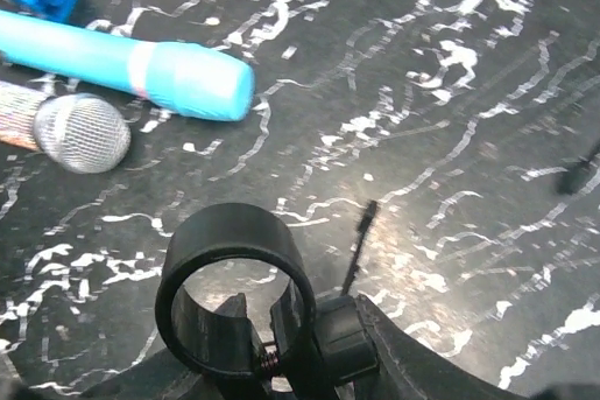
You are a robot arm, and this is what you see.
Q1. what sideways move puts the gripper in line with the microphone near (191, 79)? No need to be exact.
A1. left by 66 millimetres

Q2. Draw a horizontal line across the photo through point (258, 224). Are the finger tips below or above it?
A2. below

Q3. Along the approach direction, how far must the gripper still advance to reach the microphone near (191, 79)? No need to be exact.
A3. 175 millimetres

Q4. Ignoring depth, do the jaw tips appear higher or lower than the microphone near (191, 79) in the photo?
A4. lower

